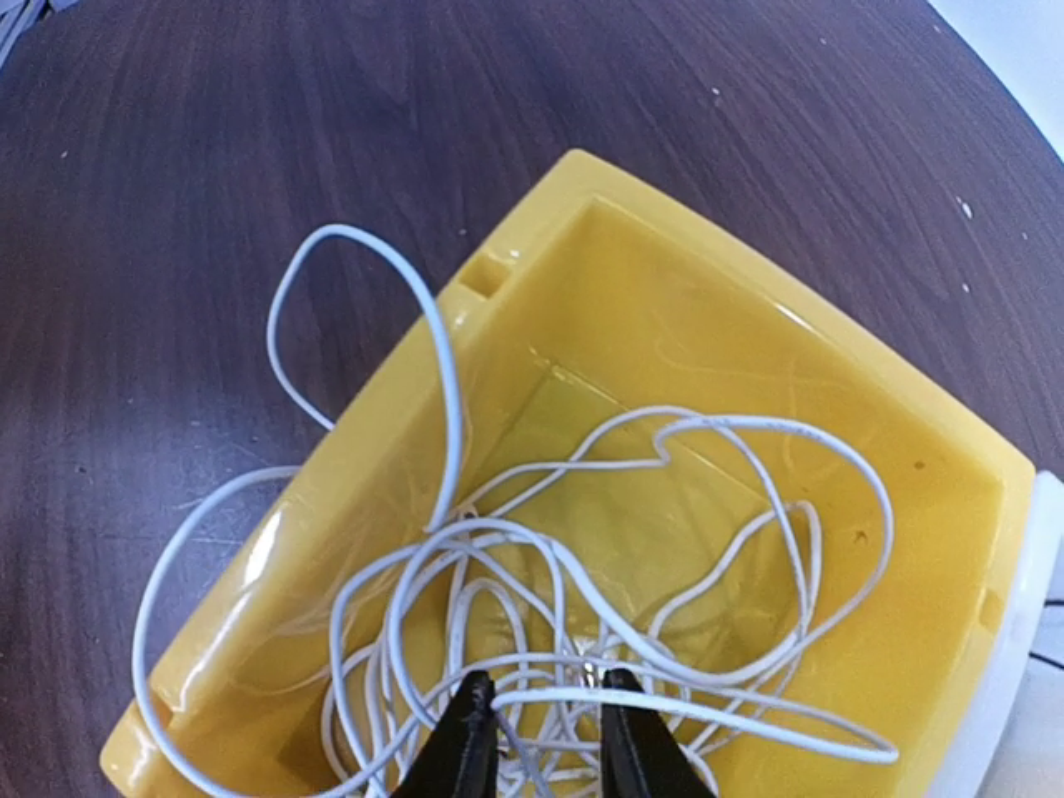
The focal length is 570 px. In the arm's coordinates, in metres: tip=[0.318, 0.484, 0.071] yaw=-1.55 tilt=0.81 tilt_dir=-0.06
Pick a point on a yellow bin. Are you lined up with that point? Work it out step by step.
Yellow bin: pixel (700, 298)
Where the gripper would land if lowered straight down: (534, 674)
Error right in the picture ≈ 0.027 m
Error up in the picture ≈ 0.069 m
Picture right, in the arm's axes = (cos(yaw), sin(yaw)) = (cos(-1.55), sin(-1.55)) = (0.021, -1.000)
Picture up, in the arm's axes = (-sin(yaw), cos(yaw)) = (1.000, 0.021)
Move = error right * picture right + error up * picture up = 0.027 * (0.021, -1.000) + 0.069 * (1.000, 0.021) = (0.070, -0.026) m
New position = tip + move = (0.318, 0.484) + (0.070, -0.026) = (0.388, 0.458) m
Distance to move = sqrt(0.070^2 + (-0.026)^2) = 0.075 m
Lined up (within 0.02 m)? 0.075 >= 0.02, so no
